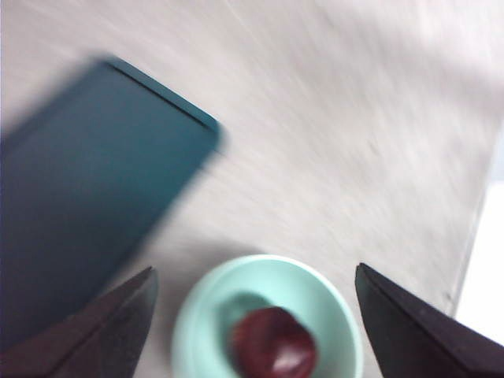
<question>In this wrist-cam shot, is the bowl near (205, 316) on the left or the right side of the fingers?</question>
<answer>Left!</answer>
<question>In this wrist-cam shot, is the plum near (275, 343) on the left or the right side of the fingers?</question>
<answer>Right!</answer>
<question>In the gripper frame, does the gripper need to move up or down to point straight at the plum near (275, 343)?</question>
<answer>Move the gripper down.</answer>
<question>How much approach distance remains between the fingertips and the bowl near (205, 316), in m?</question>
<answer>That'd be 0.126 meters.</answer>
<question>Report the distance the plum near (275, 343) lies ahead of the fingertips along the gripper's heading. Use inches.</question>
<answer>3.1 inches ahead.</answer>
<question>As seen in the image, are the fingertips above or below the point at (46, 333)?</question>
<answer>In the image, the fingertips are above the point at (46, 333).</answer>
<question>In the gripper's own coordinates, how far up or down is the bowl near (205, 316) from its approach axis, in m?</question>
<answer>The gripper should go 0.123 meters down.</answer>
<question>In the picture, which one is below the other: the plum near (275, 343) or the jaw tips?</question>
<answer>The plum near (275, 343) appears below the jaw tips in the picture.</answer>
